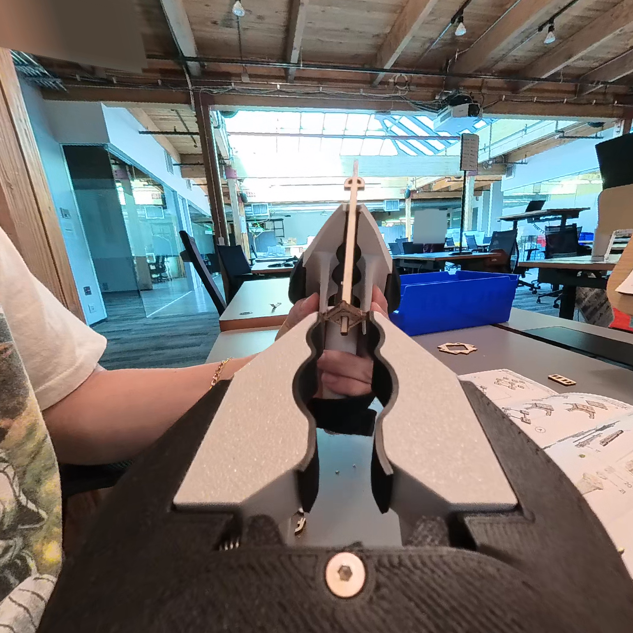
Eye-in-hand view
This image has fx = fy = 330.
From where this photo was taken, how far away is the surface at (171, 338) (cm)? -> 385.2
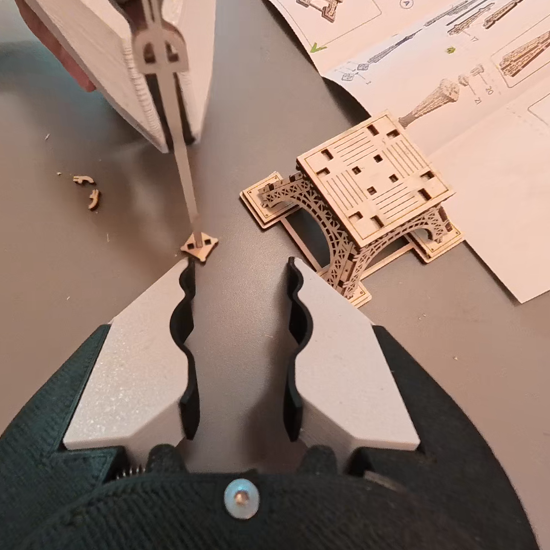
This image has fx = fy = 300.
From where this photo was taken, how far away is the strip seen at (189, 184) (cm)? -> 10.5
